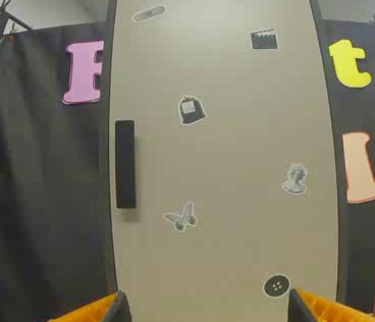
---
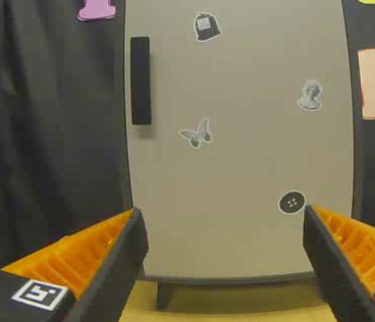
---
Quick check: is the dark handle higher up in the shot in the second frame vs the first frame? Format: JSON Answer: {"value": "yes"}
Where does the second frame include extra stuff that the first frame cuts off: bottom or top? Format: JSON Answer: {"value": "bottom"}
